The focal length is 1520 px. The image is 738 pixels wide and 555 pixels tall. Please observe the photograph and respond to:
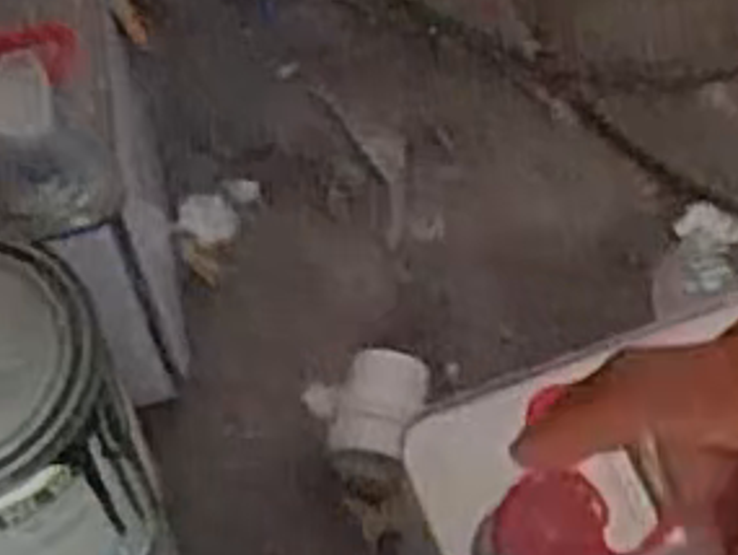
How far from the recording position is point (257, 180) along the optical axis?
863 millimetres

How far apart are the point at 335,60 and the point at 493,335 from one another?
0.191 m

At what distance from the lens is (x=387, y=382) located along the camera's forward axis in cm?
75.4

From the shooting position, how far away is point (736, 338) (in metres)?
0.382

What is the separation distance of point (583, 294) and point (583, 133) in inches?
4.09

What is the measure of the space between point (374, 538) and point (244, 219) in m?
0.199

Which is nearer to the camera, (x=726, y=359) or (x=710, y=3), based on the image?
(x=726, y=359)

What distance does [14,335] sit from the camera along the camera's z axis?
1.708ft

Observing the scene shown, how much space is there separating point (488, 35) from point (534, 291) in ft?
0.539

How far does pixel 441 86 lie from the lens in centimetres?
89.6

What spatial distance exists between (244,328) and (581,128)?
0.235m

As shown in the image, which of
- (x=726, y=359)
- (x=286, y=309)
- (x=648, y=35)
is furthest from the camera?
(x=648, y=35)

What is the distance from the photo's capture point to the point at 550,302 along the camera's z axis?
2.785 ft

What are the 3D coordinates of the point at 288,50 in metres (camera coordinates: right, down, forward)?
(-0.047, -0.133, 0.891)

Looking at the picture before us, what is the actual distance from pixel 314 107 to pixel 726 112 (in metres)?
0.246

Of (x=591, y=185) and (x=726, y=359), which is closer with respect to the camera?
(x=726, y=359)

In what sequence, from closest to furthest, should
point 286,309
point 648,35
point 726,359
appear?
point 726,359
point 286,309
point 648,35

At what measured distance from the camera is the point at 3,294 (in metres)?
0.527

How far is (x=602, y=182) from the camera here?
0.883 m

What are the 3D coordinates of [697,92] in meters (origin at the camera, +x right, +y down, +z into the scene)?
(0.197, -0.111, 0.909)

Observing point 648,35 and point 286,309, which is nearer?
point 286,309

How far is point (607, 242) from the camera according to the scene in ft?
2.849

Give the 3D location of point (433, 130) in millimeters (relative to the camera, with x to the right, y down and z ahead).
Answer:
(38, -85, 886)
